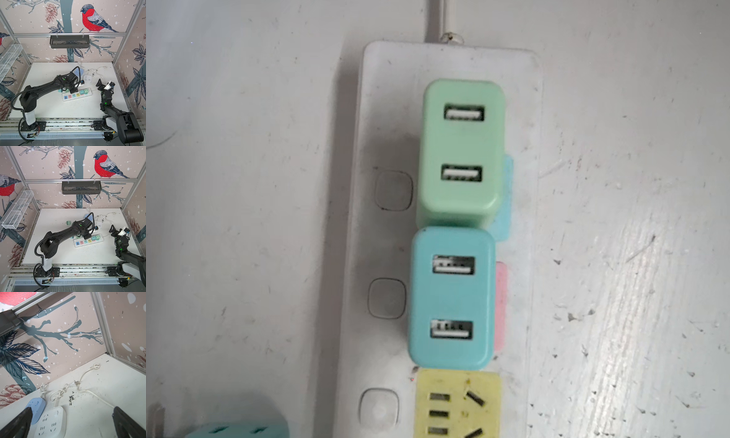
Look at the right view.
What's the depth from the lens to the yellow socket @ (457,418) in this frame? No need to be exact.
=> 169 millimeters
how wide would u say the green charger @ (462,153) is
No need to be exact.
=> 26 millimeters
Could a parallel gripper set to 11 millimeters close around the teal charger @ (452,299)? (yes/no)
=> no
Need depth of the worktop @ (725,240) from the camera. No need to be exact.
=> 200 millimeters
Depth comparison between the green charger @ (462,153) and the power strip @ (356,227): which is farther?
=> the power strip
